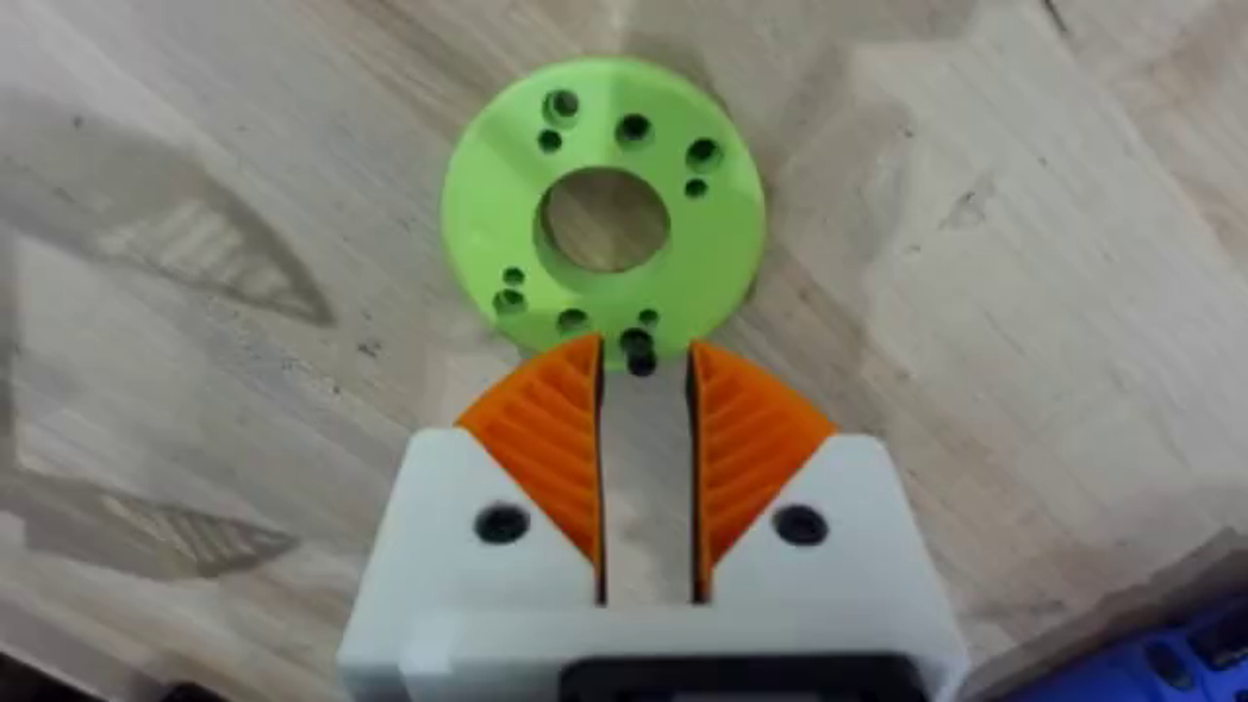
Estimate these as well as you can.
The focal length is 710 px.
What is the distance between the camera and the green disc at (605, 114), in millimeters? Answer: 178 millimeters
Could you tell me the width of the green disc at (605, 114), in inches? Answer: 3.4 inches
